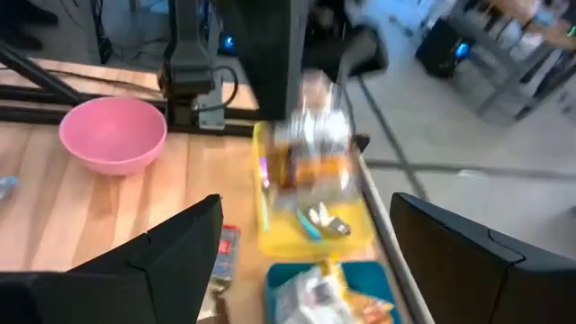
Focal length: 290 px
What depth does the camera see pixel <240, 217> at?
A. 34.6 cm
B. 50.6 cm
B
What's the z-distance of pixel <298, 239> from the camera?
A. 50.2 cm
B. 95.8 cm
A
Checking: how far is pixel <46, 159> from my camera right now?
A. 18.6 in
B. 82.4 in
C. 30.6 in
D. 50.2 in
A
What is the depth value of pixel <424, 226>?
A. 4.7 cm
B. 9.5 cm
B
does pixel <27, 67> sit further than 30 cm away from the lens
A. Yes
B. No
A
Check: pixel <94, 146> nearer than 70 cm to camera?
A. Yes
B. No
A
